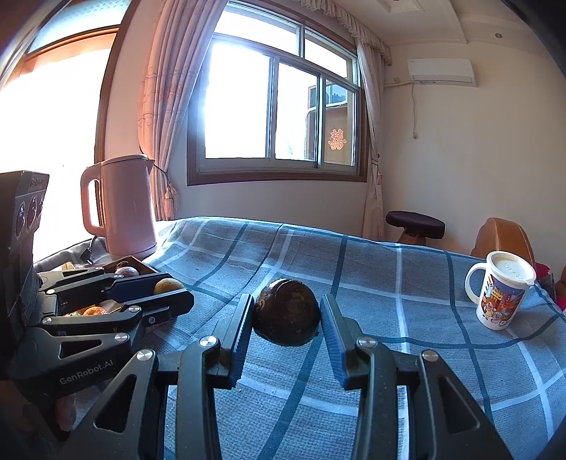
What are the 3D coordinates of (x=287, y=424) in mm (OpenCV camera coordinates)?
(1, 145, 129)

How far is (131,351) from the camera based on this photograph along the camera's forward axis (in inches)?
2.99

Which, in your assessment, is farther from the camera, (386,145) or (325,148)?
(386,145)

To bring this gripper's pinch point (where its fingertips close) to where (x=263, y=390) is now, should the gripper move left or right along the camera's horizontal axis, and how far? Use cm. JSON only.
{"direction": "left", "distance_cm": 2.1}

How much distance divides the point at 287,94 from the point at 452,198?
188.1 cm

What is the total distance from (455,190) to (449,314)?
2165 millimetres

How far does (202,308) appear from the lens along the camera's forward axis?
0.269 metres

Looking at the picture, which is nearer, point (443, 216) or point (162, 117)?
point (162, 117)

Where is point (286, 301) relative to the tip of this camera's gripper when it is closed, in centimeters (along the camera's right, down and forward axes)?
(-0.1, -0.5, -1.4)

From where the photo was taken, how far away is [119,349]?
0.230 ft

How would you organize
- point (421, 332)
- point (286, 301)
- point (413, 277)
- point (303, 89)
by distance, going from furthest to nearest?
point (303, 89)
point (413, 277)
point (421, 332)
point (286, 301)

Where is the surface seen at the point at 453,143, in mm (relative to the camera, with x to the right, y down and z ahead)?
(1732, -1029, 1557)

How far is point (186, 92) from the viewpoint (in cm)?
82.8

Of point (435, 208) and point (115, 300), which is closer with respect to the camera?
point (115, 300)

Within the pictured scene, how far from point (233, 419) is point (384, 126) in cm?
278.4

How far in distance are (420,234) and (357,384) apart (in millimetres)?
1997

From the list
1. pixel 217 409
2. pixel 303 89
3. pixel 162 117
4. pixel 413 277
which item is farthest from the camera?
pixel 303 89

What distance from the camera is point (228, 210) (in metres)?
1.330

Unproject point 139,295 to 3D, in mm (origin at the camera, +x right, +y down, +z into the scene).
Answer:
(-114, 40, 139)

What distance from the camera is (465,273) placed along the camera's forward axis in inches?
11.27

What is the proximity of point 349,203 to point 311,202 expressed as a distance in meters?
0.558

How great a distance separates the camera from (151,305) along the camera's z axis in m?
0.115

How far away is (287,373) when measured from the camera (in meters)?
0.182

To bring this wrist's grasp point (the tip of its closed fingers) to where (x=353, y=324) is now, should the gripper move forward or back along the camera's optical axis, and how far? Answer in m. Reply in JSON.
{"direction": "back", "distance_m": 0.037}

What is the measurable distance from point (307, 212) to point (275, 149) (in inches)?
23.11

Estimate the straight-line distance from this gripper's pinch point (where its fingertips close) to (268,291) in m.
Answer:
0.018

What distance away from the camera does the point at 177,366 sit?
0.217ft
